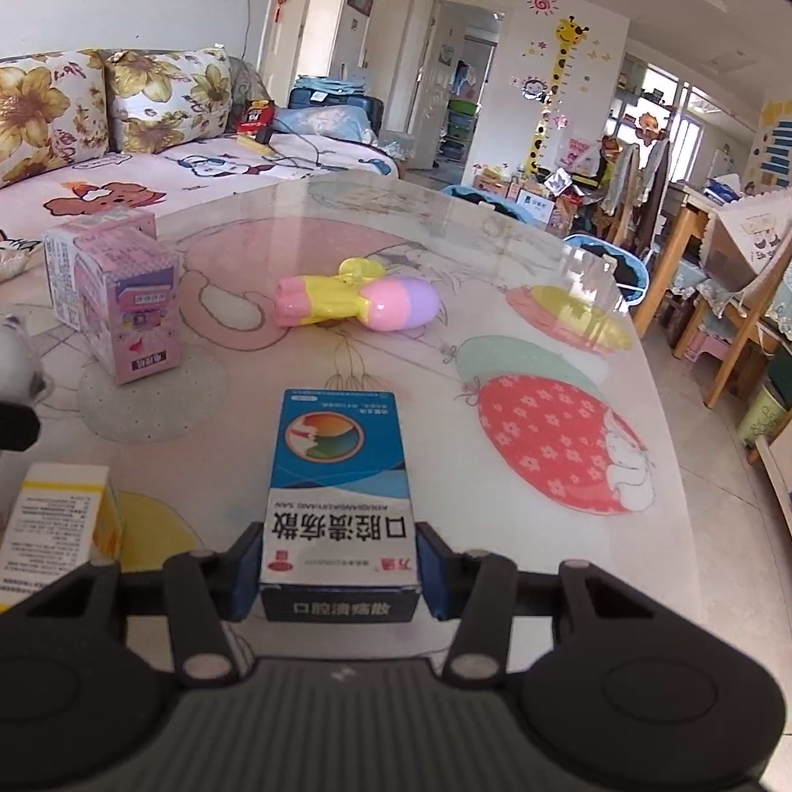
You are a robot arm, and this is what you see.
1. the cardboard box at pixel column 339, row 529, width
Around 1.7 inches.
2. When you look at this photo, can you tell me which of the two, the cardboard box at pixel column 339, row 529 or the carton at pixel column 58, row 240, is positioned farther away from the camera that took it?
The carton.
